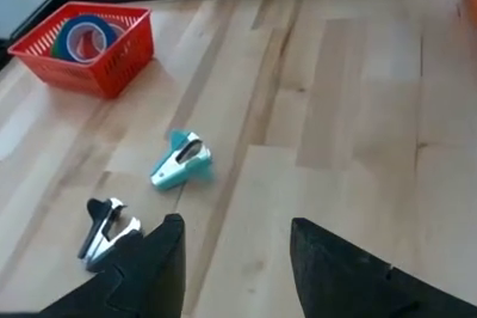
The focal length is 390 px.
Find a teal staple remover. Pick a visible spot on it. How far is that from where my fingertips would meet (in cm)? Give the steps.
Where the fingertips would meet: pixel (239, 233), depth ≈ 11.0 cm
Teal staple remover: pixel (183, 164), depth ≈ 32.1 cm
Ahead = object depth − fingertip depth = 32.1 − 11.0 = 21.1 cm
Right of the fingertips ≈ -2.7 cm
Down from the fingertips ≈ -2.0 cm
Distance = √(ahead² + right² + down²) = √(21.1² + (-2.7)² + (-2.0)²) = 21.4 cm
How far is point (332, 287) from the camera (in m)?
0.078
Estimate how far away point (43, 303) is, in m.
0.290
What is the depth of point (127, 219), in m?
0.322
